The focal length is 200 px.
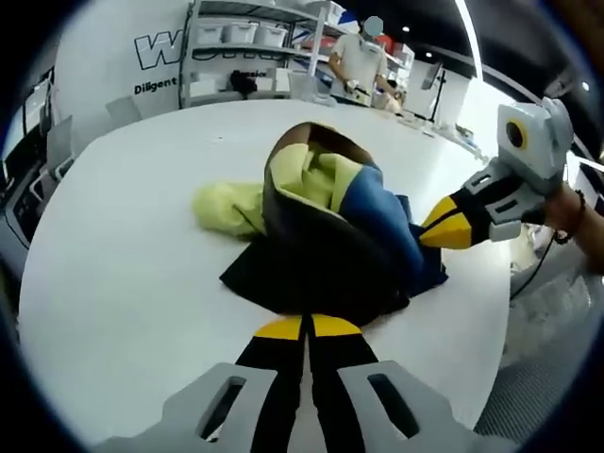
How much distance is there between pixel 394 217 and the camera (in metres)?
0.12

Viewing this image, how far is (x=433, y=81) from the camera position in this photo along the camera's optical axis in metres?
1.32

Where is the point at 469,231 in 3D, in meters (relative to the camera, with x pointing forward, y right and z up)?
(0.128, 0.138, -0.005)

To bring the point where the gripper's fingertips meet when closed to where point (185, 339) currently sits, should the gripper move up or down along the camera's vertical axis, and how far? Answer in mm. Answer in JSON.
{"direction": "down", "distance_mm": 31}

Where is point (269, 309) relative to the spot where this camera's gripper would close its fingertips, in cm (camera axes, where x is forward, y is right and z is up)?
(1.5, -2.5, -1.1)

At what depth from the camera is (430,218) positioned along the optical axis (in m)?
0.17

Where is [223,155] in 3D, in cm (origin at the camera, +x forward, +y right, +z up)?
(32.3, -15.0, 12.8)

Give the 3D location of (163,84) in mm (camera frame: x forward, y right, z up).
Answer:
(1389, -1621, 1613)

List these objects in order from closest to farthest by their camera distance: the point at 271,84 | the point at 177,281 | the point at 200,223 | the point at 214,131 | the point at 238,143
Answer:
1. the point at 177,281
2. the point at 200,223
3. the point at 238,143
4. the point at 214,131
5. the point at 271,84

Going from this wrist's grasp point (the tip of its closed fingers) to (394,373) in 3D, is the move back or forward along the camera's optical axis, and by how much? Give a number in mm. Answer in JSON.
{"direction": "back", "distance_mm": 73}

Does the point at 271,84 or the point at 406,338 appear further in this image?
the point at 271,84

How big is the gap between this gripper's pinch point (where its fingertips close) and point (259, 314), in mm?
37

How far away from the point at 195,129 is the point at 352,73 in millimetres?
1365

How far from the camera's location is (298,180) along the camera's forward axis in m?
0.12

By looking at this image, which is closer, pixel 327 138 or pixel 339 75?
pixel 327 138

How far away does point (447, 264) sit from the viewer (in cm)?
20.2

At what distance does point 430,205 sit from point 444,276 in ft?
0.56

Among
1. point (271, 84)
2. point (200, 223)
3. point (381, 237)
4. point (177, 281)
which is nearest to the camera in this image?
point (381, 237)

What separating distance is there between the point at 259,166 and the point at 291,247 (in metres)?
0.22

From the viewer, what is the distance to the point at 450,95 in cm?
295.8

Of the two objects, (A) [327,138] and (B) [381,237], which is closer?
(B) [381,237]

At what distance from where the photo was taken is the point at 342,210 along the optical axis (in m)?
0.12

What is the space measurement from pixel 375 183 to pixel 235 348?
148 mm

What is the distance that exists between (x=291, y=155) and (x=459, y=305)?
0.22 m

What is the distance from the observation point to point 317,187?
5.02 inches

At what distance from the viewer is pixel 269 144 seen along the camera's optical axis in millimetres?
380

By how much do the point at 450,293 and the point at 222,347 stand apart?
222mm
